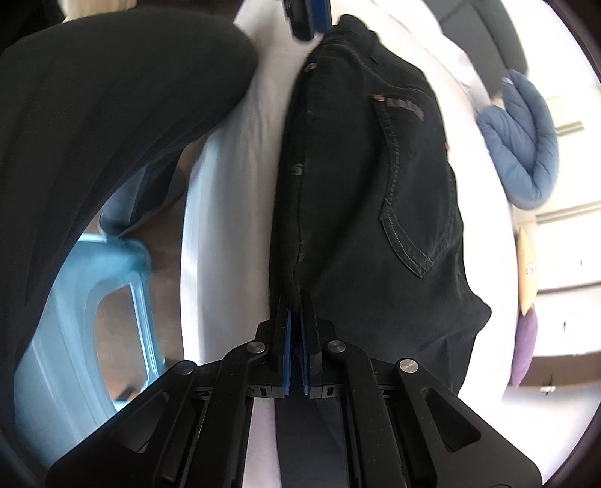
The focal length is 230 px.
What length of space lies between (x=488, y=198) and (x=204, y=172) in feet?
1.97

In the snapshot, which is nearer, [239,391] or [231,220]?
[239,391]

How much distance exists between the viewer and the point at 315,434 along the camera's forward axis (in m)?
0.13

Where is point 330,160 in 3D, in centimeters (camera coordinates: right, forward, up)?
(2.4, 14.9, 5.5)

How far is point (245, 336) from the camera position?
123 millimetres

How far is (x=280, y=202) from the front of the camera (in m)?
0.14

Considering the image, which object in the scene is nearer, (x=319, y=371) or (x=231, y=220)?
(x=319, y=371)

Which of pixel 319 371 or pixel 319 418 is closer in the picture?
pixel 319 371

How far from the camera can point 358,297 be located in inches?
5.83

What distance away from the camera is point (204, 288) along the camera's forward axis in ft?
0.43

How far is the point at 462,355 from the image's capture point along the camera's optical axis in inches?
9.20

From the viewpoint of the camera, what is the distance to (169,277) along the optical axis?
2.137 ft

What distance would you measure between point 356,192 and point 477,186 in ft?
1.36

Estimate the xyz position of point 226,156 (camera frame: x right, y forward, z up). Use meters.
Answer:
(-0.044, 0.138, 0.055)

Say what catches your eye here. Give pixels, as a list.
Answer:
- light blue plastic stool [75, 319]

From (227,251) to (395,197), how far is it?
0.423 feet

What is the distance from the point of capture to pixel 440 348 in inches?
8.36

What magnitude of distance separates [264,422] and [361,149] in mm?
203
